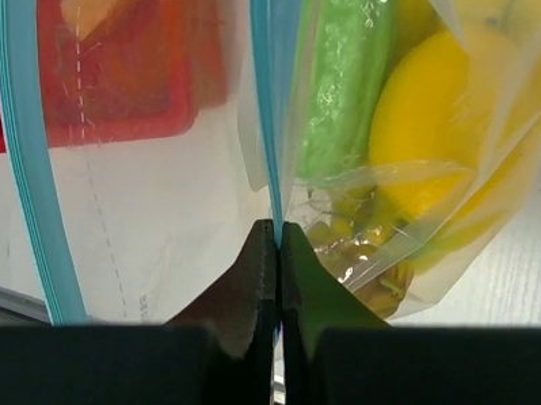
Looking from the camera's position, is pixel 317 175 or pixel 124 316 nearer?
pixel 317 175

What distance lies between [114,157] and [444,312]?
0.884ft

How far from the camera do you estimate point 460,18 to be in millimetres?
238

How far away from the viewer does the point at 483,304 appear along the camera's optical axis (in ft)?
1.097

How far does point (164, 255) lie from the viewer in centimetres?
43.7

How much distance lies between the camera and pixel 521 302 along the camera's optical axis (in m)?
0.323

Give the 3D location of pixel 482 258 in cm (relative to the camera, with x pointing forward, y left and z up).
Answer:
(32.9, -13.2, -3.4)

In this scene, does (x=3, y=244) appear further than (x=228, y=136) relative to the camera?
Yes

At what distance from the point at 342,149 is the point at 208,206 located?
184mm

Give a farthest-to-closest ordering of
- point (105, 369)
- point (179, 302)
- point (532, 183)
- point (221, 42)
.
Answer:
point (179, 302) → point (221, 42) → point (532, 183) → point (105, 369)

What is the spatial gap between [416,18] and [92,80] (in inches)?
8.66

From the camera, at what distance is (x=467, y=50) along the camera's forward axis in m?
0.234

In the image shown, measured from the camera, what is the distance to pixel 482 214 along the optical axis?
266 mm

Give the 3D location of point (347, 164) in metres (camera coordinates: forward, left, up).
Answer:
(0.255, -0.037, 0.019)

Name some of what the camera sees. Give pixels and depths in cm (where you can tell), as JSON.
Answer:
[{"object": "yellow citrus", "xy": [442, 123], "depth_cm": 23.8}, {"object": "teal zipper", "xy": [22, 104]}]

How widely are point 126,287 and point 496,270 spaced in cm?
28.9

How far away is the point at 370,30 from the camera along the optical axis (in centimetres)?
23.6

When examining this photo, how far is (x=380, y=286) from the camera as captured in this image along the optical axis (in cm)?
26.2
